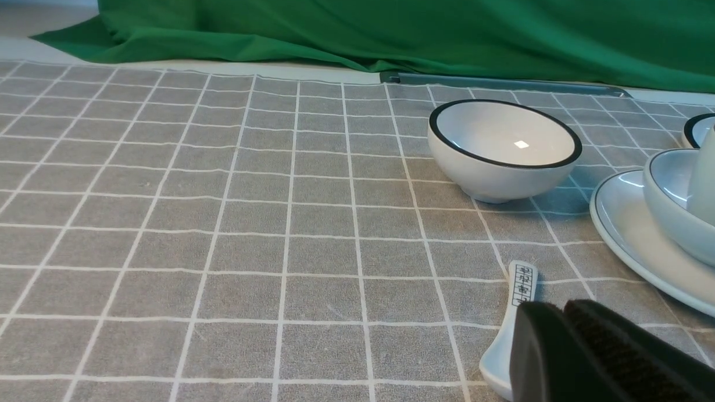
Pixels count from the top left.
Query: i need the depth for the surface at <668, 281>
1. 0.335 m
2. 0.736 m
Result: 1. 0.335 m
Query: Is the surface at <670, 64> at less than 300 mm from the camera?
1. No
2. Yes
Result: 1. No
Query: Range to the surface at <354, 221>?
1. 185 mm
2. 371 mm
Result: 2. 371 mm
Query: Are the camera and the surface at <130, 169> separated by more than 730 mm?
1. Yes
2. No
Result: 2. No
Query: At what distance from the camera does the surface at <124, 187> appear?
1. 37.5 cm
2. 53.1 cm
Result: 1. 37.5 cm
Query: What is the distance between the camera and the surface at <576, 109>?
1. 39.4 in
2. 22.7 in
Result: 2. 22.7 in
